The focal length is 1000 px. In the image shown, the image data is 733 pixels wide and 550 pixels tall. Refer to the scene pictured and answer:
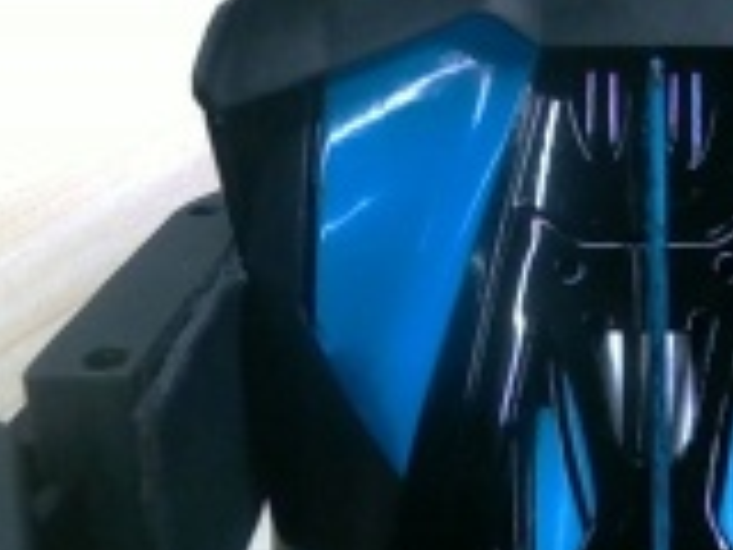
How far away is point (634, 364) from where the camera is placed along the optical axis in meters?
0.071

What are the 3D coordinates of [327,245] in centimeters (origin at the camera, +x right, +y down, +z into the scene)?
(-0.3, -0.2, 7.6)

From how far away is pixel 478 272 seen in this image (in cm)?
7.3

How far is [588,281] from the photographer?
71 mm

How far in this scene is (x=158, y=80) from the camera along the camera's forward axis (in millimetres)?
290

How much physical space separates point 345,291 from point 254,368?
10mm

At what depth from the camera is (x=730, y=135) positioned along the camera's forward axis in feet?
0.224

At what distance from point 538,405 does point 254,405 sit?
23 millimetres

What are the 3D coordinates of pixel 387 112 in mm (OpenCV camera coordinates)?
(2, -12, 73)

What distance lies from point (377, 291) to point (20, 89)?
241 mm

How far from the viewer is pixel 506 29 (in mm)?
71

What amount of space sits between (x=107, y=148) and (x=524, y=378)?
22.3 centimetres

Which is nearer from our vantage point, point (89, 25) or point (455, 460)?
point (455, 460)

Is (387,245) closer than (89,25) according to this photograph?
Yes

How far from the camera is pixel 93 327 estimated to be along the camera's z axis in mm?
73

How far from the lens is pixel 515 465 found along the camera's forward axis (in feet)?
0.241

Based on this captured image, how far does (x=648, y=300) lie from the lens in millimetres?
70

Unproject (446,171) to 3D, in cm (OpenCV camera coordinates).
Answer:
(0.6, -0.8, 7.3)

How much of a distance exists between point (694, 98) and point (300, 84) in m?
0.029

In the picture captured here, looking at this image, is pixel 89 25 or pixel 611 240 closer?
pixel 611 240

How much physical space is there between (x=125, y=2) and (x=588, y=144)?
0.263 meters
